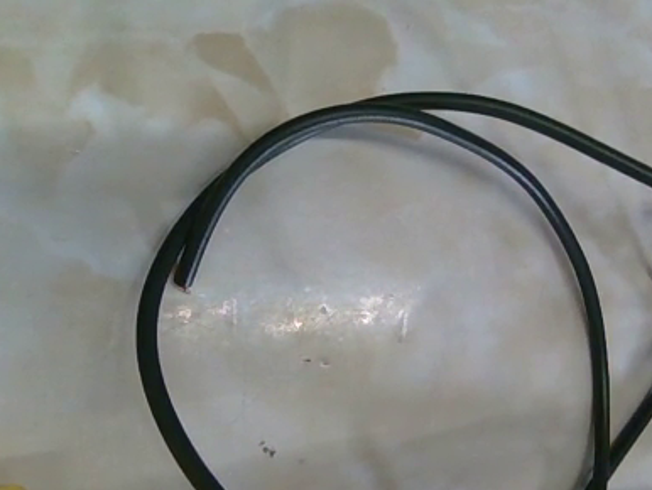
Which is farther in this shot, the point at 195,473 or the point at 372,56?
the point at 372,56

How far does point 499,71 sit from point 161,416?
3.85 inches

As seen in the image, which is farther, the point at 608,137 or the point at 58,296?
the point at 608,137

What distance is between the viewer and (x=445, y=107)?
0.438ft

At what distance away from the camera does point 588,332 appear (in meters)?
0.15

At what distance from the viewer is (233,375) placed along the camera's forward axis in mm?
117

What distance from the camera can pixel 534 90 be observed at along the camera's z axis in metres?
0.15

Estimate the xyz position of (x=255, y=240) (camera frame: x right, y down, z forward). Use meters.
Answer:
(-0.012, -0.001, 0.120)

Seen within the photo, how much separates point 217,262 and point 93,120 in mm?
31

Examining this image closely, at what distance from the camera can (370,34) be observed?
13.2 centimetres

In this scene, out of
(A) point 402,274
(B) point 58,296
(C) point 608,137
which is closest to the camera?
(B) point 58,296

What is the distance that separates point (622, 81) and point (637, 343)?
0.205 ft

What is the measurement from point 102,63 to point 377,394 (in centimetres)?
7.6

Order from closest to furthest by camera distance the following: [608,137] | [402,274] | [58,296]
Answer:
[58,296] → [402,274] → [608,137]

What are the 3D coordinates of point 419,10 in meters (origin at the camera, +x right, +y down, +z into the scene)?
(0.019, -0.047, 0.137)

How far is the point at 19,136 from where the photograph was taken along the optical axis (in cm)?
10.7

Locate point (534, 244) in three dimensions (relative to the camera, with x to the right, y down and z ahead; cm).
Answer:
(4.6, 0.0, 14.3)

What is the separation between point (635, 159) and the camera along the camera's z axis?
15.7 centimetres

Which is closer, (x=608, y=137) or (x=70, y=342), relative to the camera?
(x=70, y=342)

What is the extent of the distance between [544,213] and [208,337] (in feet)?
0.25

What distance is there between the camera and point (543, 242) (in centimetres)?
14.4

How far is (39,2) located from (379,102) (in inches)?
2.35

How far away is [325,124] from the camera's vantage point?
12.4 cm
